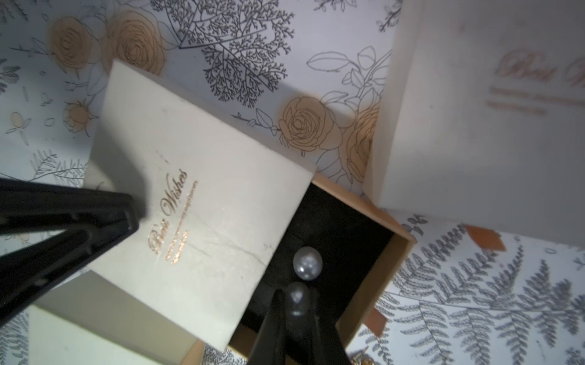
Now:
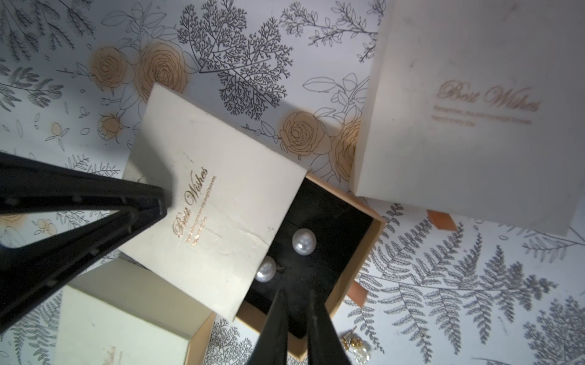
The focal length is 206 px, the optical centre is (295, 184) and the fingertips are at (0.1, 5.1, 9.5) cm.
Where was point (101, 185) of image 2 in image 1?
[38, 198]
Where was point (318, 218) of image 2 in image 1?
[327, 230]
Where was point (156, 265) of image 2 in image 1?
[131, 285]
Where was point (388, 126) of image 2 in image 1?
[425, 116]
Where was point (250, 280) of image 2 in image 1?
[244, 306]
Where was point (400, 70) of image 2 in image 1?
[443, 39]
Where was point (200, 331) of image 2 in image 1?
[188, 356]
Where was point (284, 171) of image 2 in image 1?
[284, 175]
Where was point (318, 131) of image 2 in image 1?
[326, 121]
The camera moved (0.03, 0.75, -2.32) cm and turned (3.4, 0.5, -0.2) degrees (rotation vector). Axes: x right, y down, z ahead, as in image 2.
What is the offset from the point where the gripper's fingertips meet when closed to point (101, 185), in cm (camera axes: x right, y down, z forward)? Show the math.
Match in image 1: (38, 198)
Lens distortion: small
With the camera's turn undone = (38, 198) rotated by (-3.4, -0.5, 0.2) degrees = (32, 210)
Parallax in x = 32 − 101 = -69 px
Pixels from centre = 32 − 295 = -263 px
Depth = (focal length × move right − pixels from centre × move ahead) ÷ parallax = (206 × 0.03 − (-263) × (-2.32)) ÷ (-69) = (6.18 − 610.16) ÷ (-69) = -603.98 ÷ (-69) = 8.8 cm
Right of the camera = (x − centre x) × depth ÷ focal length = (101 − 295) × 8.8 ÷ 206 = -8.3 cm
Down from the camera = (y − centre y) × depth ÷ focal length = (185 − 184) × 8.8 ÷ 206 = 0.0 cm
From the fingertips = (right, down, depth) − fingertips = (-8.3, 0.0, 8.8) − (0.1, 5.1, 9.5) = (-8.4, -5.1, -0.7) cm
Is that point where the fingertips would close? no
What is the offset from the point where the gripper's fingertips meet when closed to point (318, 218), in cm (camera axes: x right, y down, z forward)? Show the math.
Match in image 1: (327, 230)
Lens distortion: small
With the camera's turn undone = (327, 230) rotated by (-3.4, -0.5, 0.2) degrees = (325, 243)
Parallax in y = 243 − 218 = 25 px
Pixels from centre = 243 − 184 = 59 px
Depth = (focal length × move down − pixels from centre × move ahead) ÷ parallax = (206 × 0.75 − 59 × (-2.32)) ÷ 25 = (154.5 − (-136.88)) ÷ 25 = 291.38 ÷ 25 = 11.7 cm
Right of the camera = (x − centre x) × depth ÷ focal length = (318 − 295) × 11.7 ÷ 206 = 1.3 cm
Down from the camera = (y − centre y) × depth ÷ focal length = (218 − 184) × 11.7 ÷ 206 = 1.9 cm
From the fingertips = (right, down, depth) − fingertips = (1.3, 1.9, 11.7) − (0.1, 5.1, 9.5) = (1.2, -3.2, 2.2) cm
Is that point where the fingertips would close? no
